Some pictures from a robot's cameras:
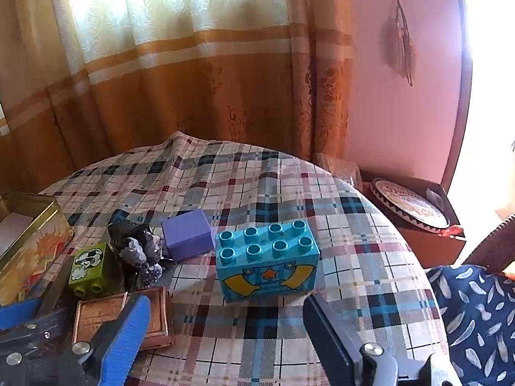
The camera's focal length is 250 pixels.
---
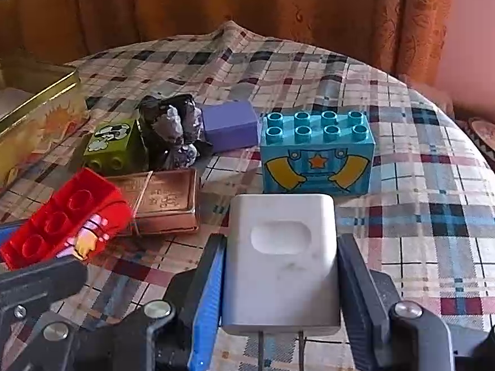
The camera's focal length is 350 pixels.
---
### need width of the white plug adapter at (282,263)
35 mm

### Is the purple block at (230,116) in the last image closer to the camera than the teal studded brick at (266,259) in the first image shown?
nope

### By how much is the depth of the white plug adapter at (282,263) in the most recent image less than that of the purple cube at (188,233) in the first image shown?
97 mm

